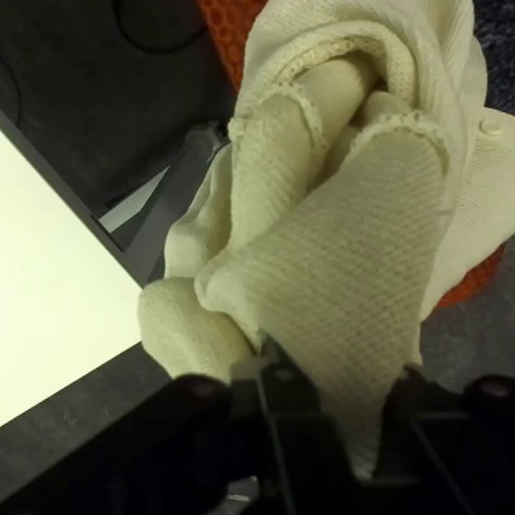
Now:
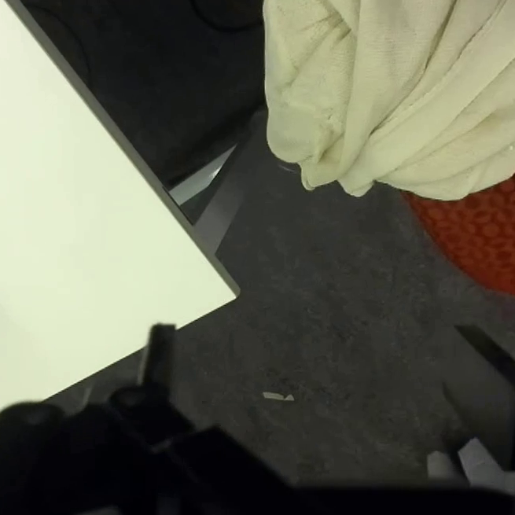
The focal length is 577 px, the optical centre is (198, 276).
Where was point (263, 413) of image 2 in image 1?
hidden
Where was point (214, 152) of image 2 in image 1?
[149, 173]
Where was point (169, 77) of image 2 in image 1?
[100, 100]
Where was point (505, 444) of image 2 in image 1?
on the gripper
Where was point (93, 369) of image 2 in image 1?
[31, 403]
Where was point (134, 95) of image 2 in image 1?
[66, 119]
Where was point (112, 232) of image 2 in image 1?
[40, 263]
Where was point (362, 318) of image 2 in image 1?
hidden
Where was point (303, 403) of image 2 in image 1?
hidden
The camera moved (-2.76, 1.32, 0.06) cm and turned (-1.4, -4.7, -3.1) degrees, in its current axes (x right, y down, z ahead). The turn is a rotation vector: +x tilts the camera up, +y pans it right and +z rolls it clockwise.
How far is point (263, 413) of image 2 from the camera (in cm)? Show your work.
Match in image 1: hidden, so can't triangulate
Depth by eye: about 193.4 cm
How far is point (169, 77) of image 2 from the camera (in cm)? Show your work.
Match in image 1: (100, 100)
Lens distortion: small
With the camera's turn undone = (100, 100) rotated by (1.4, 4.7, 3.1) degrees = (158, 83)
Shift in x = 158 - 169 = -11 px
Pixels from centre = 158 - 198 = -40 px
Depth = (focal length * move right - pixels from centre * move ahead) / shift = (577 * (-2.76) - (-40) * 0.06) / (-11) = (-1592.52 - (-2.4)) / (-11) = -1590.12 / (-11) = 144.6 cm
